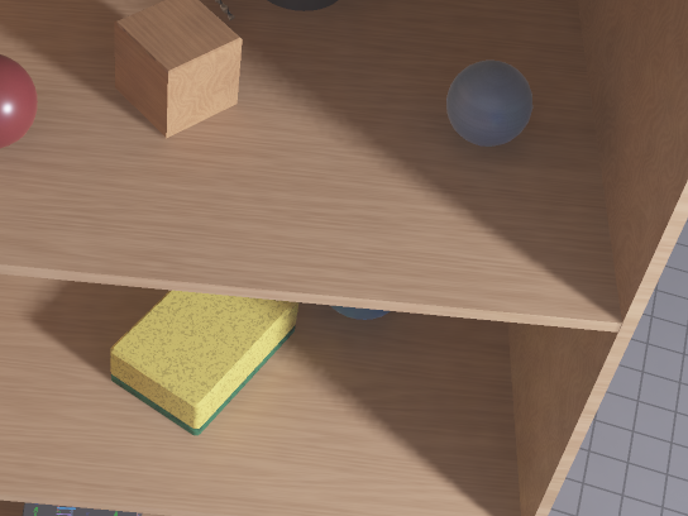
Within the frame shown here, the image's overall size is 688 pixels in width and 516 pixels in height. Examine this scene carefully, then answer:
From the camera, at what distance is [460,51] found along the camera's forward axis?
0.687 metres

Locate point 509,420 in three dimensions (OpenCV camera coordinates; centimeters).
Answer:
(9.4, 9.3, 77.9)

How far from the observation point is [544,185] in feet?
2.074

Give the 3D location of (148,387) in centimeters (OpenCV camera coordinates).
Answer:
(-10.8, 7.1, 74.1)

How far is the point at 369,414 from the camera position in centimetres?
77.0

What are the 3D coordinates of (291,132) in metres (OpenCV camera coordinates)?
(-0.025, -0.059, 0.636)

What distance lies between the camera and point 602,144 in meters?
0.645

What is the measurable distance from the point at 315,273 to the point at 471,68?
0.125 metres

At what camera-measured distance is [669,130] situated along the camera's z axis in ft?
1.785

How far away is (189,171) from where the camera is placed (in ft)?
2.006

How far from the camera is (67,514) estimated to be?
2.788 ft

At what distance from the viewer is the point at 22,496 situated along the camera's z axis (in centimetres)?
70.9

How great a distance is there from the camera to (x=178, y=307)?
764mm
